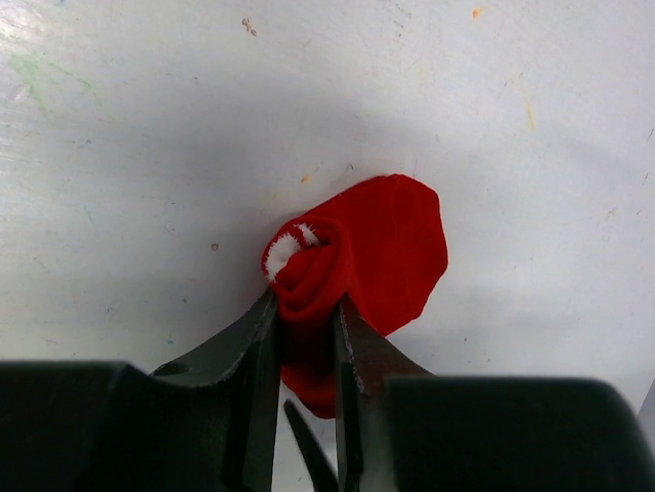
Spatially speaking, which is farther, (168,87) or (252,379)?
(168,87)

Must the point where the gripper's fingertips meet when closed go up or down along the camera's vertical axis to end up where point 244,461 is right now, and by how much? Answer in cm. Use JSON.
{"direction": "down", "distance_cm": 2.5}

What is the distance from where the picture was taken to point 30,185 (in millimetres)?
115

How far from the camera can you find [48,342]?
130mm

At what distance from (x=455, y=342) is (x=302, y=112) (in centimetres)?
17.3

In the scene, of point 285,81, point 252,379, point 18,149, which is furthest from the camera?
point 285,81

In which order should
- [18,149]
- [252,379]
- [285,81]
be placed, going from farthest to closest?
[285,81] → [18,149] → [252,379]

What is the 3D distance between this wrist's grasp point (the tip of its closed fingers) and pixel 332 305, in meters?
0.014

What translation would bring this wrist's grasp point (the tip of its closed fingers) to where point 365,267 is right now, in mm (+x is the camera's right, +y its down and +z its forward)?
(23, -10, 28)

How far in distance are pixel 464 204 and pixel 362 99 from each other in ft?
0.282

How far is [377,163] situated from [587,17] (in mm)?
157

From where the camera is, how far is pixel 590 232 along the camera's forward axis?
0.968 ft

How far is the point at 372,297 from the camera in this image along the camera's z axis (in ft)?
0.602

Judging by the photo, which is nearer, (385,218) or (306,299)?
(306,299)

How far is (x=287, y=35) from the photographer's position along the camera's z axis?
13.8 centimetres

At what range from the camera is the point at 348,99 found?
158mm

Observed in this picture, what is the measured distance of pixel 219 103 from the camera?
13.4 centimetres

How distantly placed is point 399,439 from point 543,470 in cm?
1.4

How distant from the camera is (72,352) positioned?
135 mm

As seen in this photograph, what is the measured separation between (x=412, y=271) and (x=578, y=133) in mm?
153

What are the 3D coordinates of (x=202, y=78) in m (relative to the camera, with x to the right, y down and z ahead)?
(-0.040, -0.055, 0.129)

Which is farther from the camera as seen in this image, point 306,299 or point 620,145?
point 620,145

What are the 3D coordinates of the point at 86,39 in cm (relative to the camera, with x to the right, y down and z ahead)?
(-6.7, -5.8, 11.1)

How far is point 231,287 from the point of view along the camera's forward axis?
15.8 centimetres

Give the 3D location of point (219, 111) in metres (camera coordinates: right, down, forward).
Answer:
(-0.036, -0.046, 0.135)

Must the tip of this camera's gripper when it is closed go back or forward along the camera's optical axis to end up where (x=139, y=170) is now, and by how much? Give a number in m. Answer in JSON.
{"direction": "back", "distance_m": 0.021}

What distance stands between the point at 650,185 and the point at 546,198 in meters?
0.146
